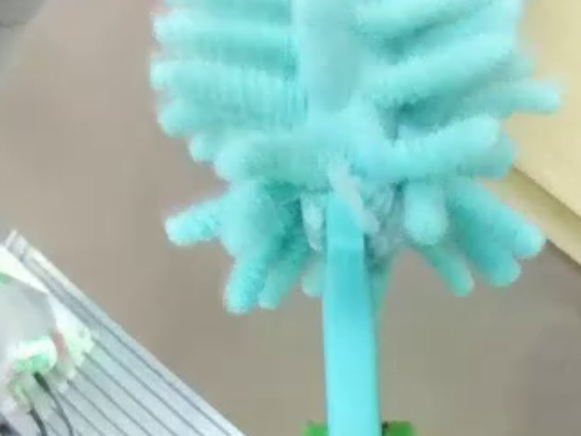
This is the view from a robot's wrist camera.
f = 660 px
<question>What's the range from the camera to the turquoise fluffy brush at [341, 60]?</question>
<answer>Around 11.6 centimetres.</answer>
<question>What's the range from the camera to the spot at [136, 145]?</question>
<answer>Around 84.7 centimetres.</answer>
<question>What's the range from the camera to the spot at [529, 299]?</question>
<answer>Around 70.5 centimetres.</answer>
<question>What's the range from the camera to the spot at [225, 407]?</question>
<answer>Around 78.8 centimetres.</answer>
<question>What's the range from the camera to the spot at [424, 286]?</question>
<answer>Around 73.7 centimetres.</answer>
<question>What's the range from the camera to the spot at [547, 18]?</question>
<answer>Around 39.8 centimetres.</answer>
